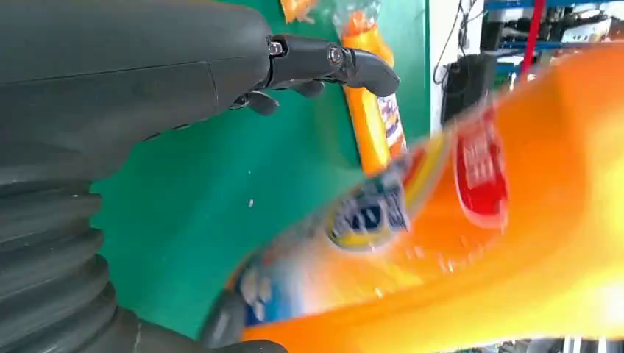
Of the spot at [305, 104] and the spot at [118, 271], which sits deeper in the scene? The spot at [305, 104]
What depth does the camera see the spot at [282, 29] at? About 35.0cm
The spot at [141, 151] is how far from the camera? About 26.2cm
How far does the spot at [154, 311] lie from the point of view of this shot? About 30.7cm
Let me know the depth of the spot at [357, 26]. About 40.0cm
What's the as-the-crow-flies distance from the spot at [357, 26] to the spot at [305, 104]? About 11.7cm
